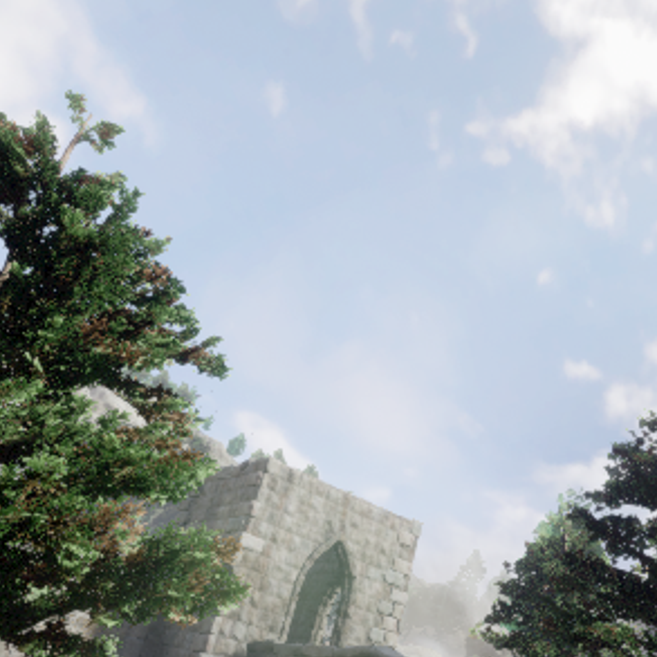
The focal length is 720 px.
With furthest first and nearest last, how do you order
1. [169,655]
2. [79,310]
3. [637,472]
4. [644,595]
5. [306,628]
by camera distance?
[306,628] > [169,655] > [637,472] > [644,595] > [79,310]

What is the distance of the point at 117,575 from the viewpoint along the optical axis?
6.85 meters

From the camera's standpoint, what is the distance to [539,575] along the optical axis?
76.4 ft

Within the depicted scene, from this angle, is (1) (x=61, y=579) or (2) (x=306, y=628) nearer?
(1) (x=61, y=579)

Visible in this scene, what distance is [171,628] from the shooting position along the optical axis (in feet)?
67.0

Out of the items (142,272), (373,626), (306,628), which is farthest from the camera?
(306,628)

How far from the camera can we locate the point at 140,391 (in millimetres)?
8534

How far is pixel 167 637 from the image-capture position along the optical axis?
20.2 metres

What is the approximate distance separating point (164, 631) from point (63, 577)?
593 inches

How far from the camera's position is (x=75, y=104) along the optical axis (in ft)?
29.8

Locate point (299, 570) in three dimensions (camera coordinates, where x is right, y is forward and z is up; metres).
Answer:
(-0.61, 20.46, -6.72)

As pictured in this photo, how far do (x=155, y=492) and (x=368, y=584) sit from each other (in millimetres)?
16487

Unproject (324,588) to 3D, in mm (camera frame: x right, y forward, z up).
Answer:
(73, 25114, -8916)

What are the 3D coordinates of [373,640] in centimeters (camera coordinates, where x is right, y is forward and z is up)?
(148, 2119, -912)

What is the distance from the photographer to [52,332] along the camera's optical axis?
687cm

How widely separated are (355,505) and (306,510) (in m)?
1.76

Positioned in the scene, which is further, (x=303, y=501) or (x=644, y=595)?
(x=303, y=501)

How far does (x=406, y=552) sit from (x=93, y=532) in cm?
1855

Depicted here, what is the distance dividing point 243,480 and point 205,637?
167 inches

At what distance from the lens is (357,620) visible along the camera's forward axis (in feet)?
69.3

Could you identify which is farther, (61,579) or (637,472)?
(637,472)

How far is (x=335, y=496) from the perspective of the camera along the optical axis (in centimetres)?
2170

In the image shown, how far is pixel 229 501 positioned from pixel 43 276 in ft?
50.4
